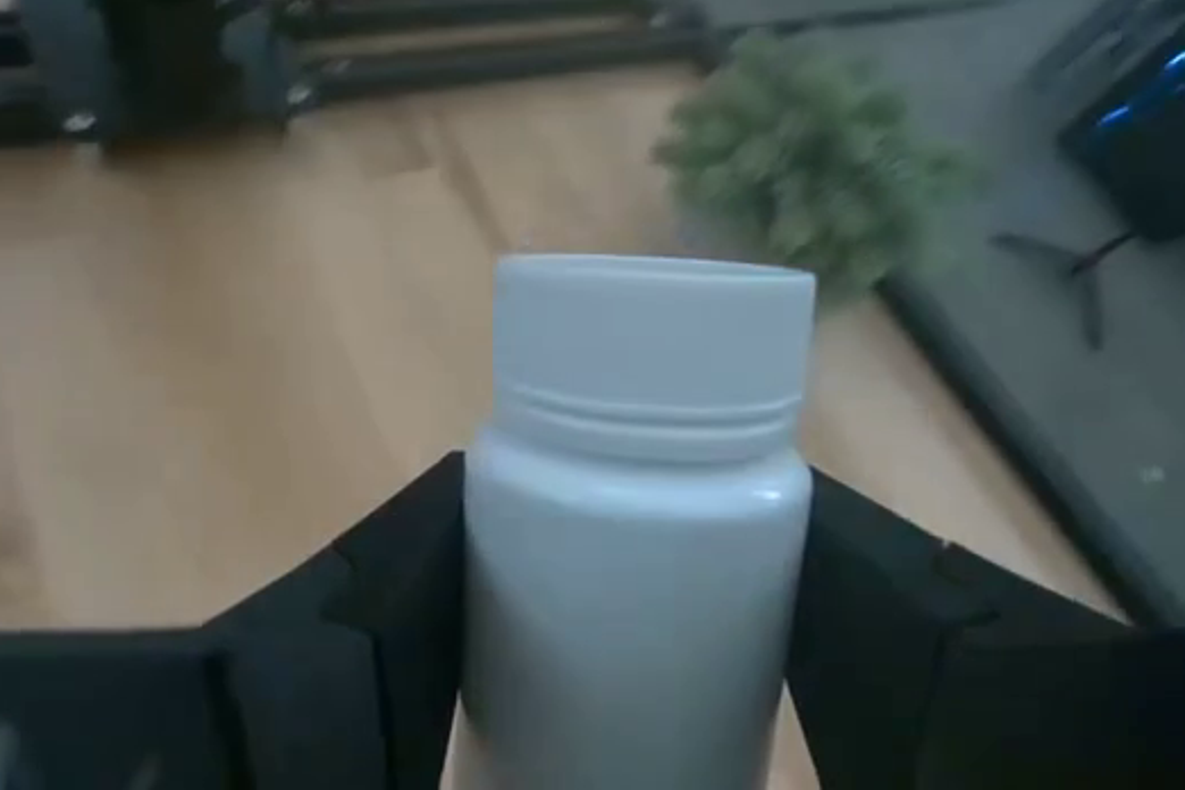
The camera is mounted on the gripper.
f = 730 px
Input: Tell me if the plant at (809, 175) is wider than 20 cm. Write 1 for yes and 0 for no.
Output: 0
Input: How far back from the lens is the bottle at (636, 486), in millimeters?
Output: 76 mm.
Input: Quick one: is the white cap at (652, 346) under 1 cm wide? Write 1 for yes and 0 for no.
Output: 0
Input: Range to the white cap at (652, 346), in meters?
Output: 0.076 m.
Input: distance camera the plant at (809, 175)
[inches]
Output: 13.1 in.
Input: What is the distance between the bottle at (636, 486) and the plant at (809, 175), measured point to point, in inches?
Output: 11.8 in.
